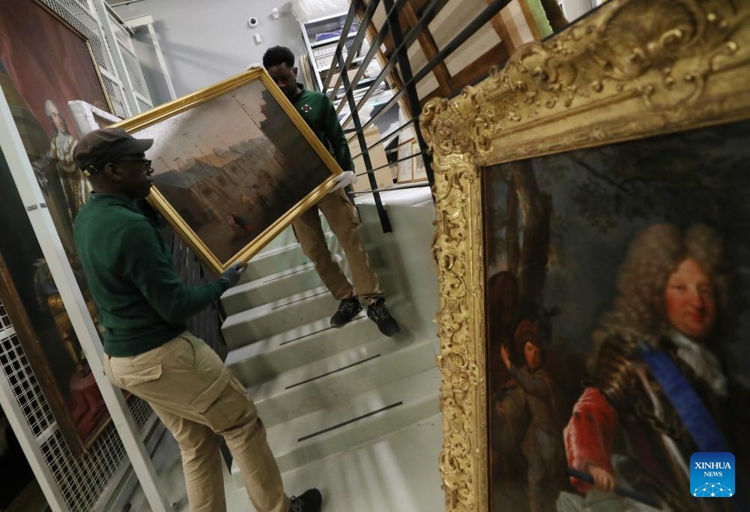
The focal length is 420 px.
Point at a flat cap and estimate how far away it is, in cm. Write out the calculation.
Position in the image: (106, 148)
Opposite edges: (73, 156), (152, 139)
Span in pixels = sqrt((152 - 73)^2 + (156 - 139)^2) = 81 px
Actual span: about 27.5 cm
Depth = focal length * actual span / span in pixels = 420 * 27.5 / 81 = 142.6 cm
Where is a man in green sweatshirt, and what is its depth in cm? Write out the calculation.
Position in the image: (330, 206)
Opposite edges: (288, 49), (383, 333)
Span in pixels = sqrt((383 - 288)^2 + (333 - 49)^2) = 299 px
Actual span: about 161.3 cm
Depth = focal length * actual span / span in pixels = 420 * 161.3 / 299 = 226.6 cm
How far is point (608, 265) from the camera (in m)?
0.859
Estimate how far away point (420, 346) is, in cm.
232.0
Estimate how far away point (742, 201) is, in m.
0.718
